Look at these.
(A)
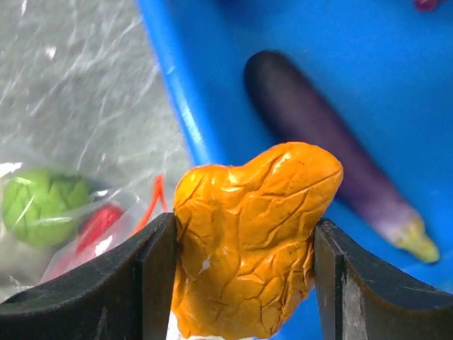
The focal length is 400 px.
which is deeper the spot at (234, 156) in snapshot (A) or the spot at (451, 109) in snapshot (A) The spot at (451, 109) in snapshot (A).
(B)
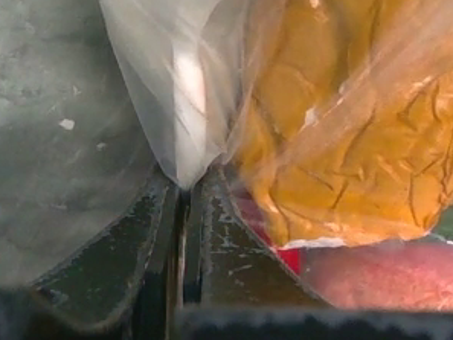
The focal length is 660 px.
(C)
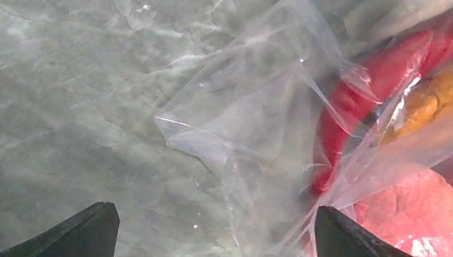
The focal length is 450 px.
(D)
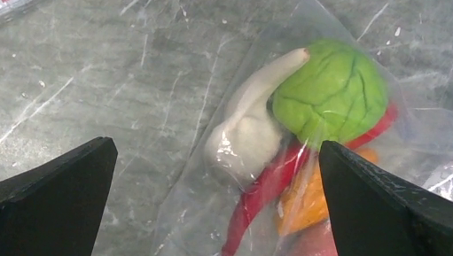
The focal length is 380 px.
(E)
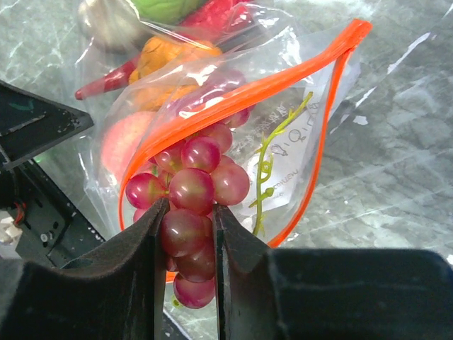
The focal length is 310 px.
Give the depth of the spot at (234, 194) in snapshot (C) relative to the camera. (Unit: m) 0.213 m.
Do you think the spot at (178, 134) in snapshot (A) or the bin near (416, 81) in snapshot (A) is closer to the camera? The bin near (416, 81) in snapshot (A).
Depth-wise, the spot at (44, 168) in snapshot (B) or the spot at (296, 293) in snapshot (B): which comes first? The spot at (296, 293) in snapshot (B).
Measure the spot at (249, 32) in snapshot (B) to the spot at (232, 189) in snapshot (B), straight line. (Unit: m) 0.034 m.
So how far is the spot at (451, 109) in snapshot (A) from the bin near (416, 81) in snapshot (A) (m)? 0.035 m.
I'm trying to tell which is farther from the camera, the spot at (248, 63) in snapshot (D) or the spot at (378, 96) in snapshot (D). The spot at (248, 63) in snapshot (D).
